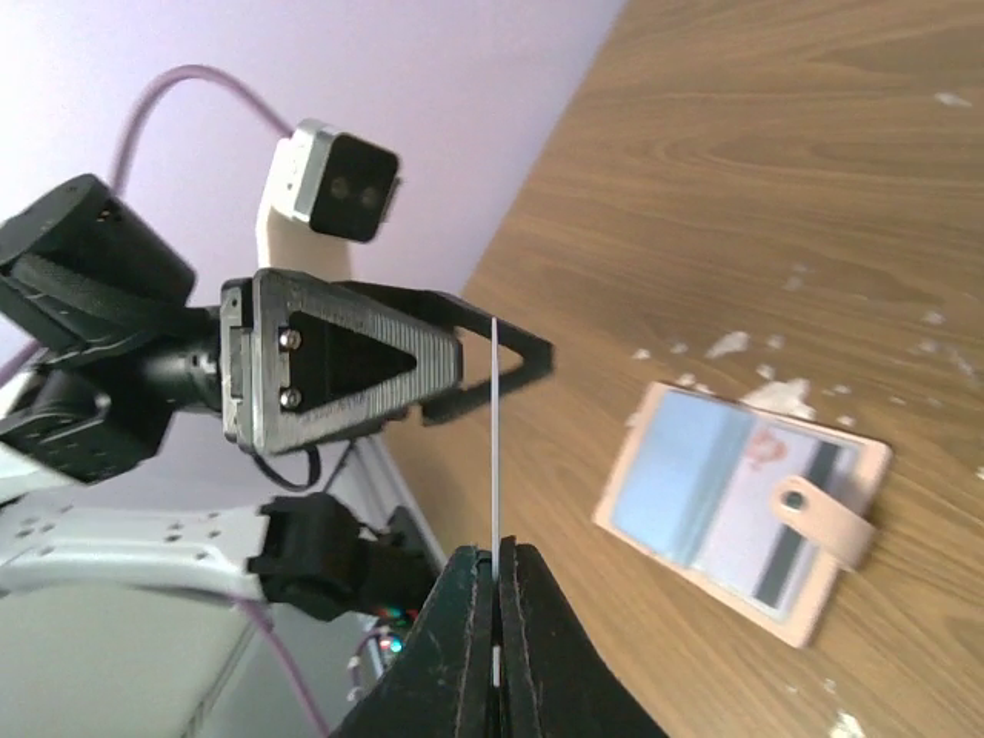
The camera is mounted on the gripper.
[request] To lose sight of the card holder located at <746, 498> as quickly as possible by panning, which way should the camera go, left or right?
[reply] Left
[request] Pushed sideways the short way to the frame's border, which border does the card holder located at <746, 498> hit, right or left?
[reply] Right
